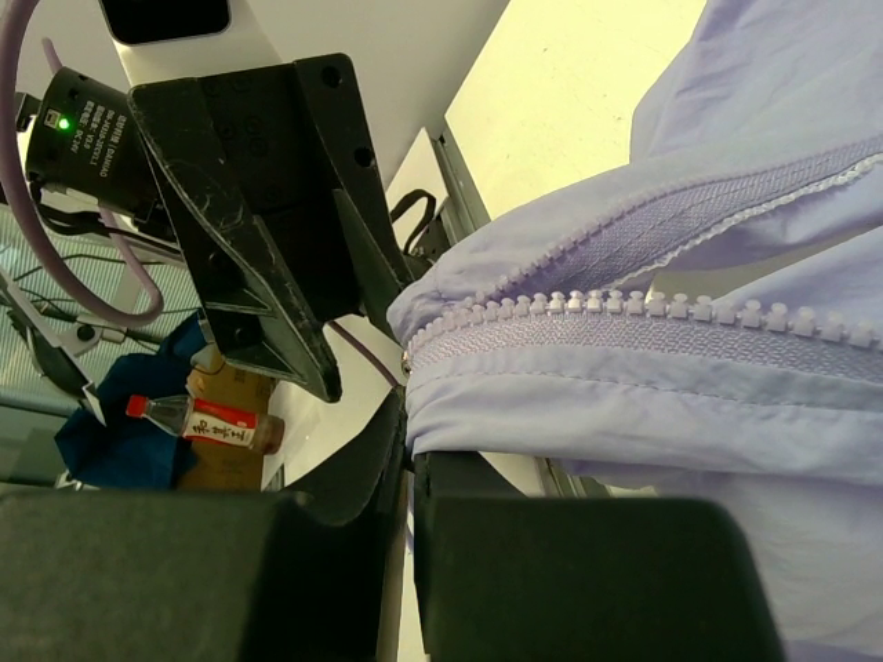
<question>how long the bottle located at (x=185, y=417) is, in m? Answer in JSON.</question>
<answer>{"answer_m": 0.236}</answer>
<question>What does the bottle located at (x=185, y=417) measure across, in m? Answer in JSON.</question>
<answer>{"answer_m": 0.059}</answer>
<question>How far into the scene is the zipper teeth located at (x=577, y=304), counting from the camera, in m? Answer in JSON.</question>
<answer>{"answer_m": 0.100}</answer>
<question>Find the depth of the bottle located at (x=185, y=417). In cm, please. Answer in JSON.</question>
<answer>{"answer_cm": 83.2}</answer>
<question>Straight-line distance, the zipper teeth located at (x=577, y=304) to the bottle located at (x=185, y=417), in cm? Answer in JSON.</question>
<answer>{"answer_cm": 85.4}</answer>
